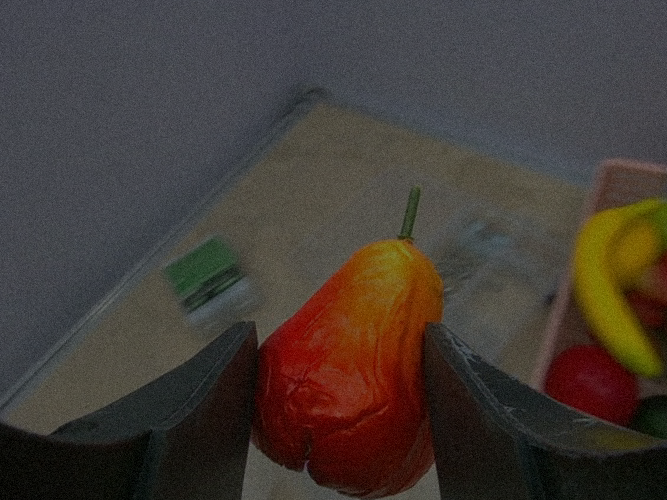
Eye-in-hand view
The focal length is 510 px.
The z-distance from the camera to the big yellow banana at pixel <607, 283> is 43 cm.
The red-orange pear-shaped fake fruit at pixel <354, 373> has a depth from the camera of 12 cm.
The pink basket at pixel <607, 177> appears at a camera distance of 53 cm.
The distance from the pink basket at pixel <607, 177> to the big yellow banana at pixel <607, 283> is 16 cm.
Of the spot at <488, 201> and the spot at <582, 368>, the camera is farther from the spot at <488, 201>.
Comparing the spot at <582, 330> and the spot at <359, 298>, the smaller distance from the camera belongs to the spot at <359, 298>.
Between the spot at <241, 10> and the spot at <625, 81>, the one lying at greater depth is the spot at <241, 10>.
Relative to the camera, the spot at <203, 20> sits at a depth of 68 cm.
